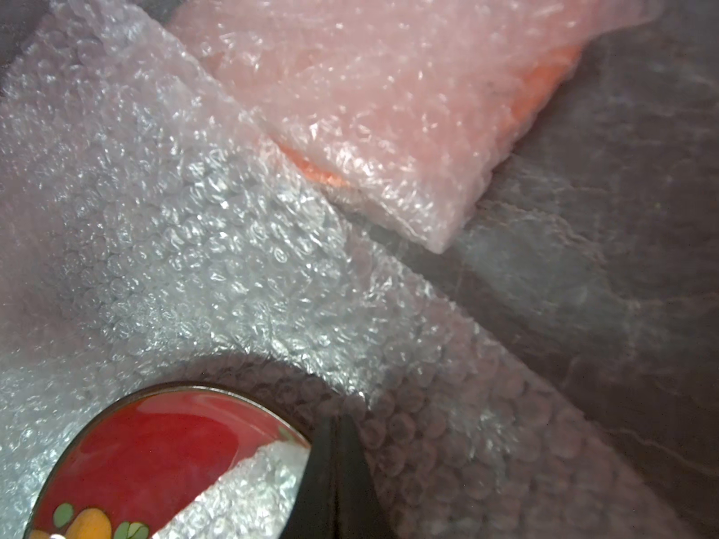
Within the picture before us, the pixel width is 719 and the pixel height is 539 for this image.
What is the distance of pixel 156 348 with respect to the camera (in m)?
0.14

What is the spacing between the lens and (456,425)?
113mm

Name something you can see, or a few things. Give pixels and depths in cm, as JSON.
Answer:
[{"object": "orange plate", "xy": [540, 82], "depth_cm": 9.7}]

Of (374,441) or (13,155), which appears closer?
(374,441)

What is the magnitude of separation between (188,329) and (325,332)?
0.07 m

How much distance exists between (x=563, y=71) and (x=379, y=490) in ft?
0.48

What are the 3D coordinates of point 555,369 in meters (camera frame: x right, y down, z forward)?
(0.066, 0.032, 0.111)

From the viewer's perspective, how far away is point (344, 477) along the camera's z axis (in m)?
0.07

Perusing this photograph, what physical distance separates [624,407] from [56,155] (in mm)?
293

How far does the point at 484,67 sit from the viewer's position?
0.09 m

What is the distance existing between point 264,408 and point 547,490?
0.10m

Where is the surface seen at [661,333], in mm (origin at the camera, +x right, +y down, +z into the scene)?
(96, 19, 107)

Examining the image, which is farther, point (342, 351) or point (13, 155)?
point (13, 155)

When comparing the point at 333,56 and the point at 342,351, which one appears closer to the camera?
the point at 333,56

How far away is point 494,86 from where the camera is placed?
9.3 cm

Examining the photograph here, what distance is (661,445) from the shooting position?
10.3 centimetres

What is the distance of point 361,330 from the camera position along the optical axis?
0.12m

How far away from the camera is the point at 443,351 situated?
11.7 centimetres
